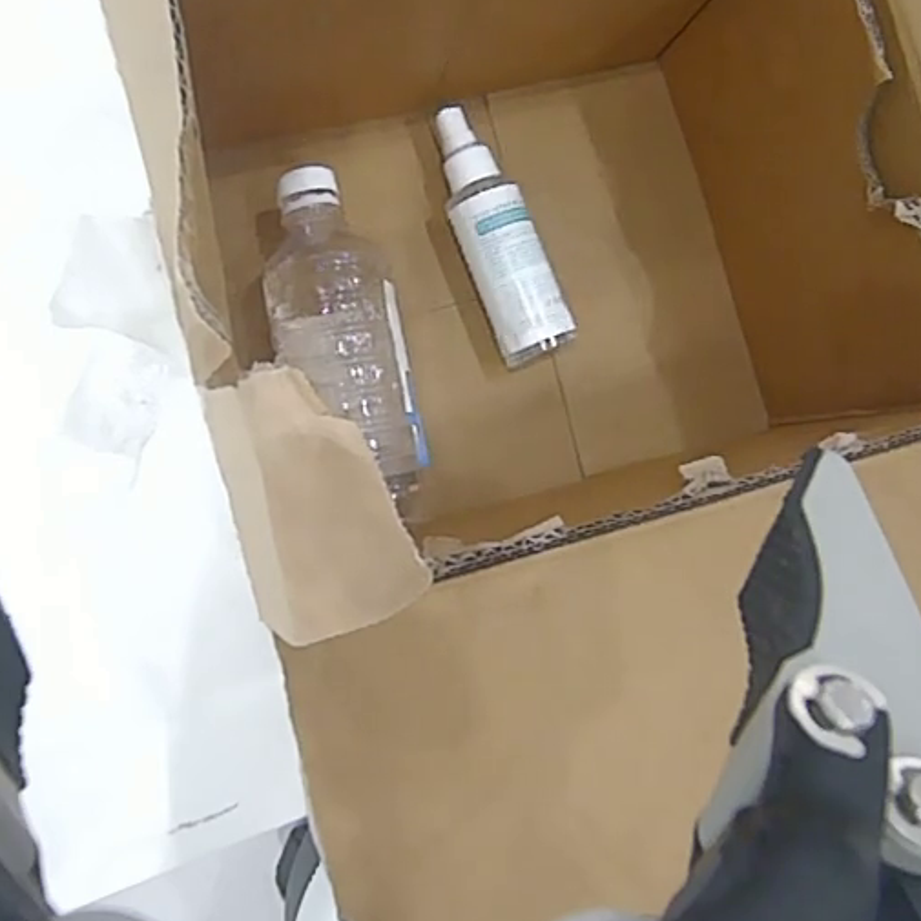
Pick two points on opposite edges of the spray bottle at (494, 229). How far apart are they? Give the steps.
Actual span: about 14.3 cm
Endpoints: (445, 108), (545, 355)
Span in the image = sqrt((545 - 445)^2 + (355 - 108)^2) = 266 px
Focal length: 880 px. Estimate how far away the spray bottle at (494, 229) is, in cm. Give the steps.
Depth = focal length * actual span / span in the image = 880 * 14.3 / 266 = 47.3 cm
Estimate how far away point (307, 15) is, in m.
0.355
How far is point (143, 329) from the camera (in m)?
0.457
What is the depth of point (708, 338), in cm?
48.1
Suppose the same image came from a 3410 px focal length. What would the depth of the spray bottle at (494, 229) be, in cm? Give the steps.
Depth = focal length * actual span / span in the image = 3410 * 14.3 / 266 = 183.3 cm
